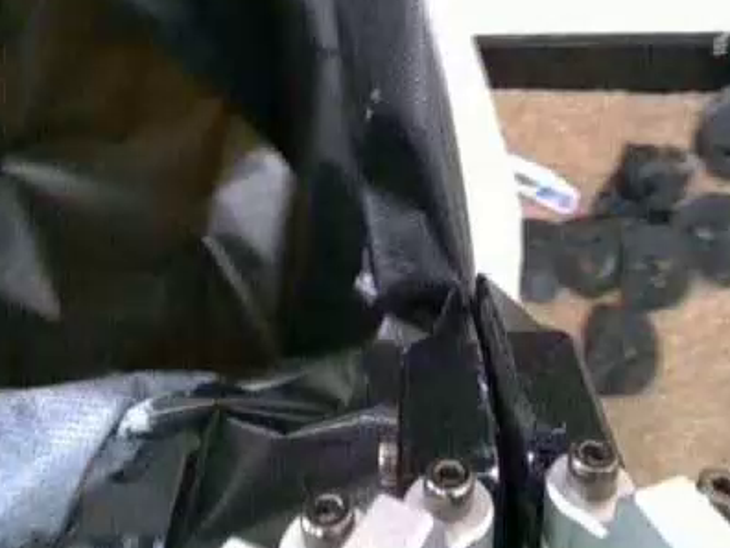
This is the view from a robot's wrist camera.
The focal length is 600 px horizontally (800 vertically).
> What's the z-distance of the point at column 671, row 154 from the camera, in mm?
521 mm, roughly.
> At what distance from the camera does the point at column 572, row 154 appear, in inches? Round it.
It's roughly 22 in from the lens.
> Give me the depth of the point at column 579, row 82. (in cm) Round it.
Looks like 57 cm.
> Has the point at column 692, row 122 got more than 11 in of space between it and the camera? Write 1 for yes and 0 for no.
1
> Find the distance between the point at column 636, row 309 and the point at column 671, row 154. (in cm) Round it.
I'd say 12 cm.
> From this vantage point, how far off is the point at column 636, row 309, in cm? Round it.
49 cm from the camera.
